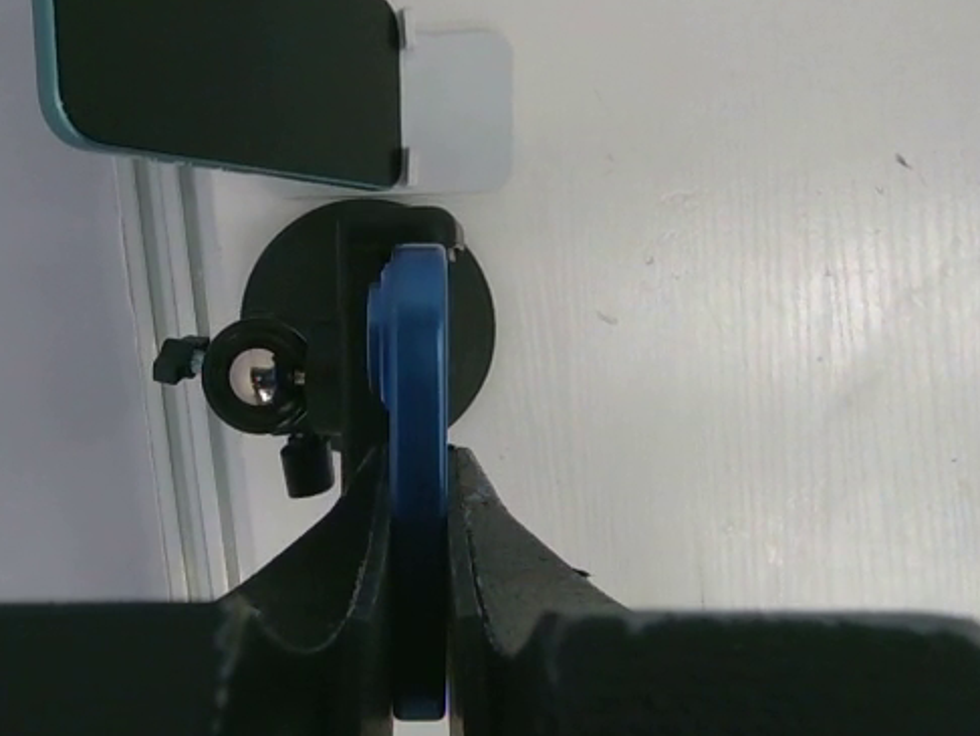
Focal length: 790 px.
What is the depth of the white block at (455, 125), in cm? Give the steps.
Physical span ≈ 6.8 cm
Endpoints: (454, 192), (458, 29)
Span in the image = √((458 - 454)² + (192 - 29)²) = 163 px
Depth = focal length · physical span / span in the image = 790 · 6.8 / 163 = 33.0 cm
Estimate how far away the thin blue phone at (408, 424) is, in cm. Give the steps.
Physical span ≈ 6.7 cm
Endpoints: (408, 244), (408, 720)
Span in the image = 720 - 244 = 476 px
Depth = focal length · physical span / span in the image = 790 · 6.7 / 476 = 11.1 cm
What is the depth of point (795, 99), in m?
0.313
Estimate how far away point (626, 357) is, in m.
0.339
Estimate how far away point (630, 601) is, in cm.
35.2
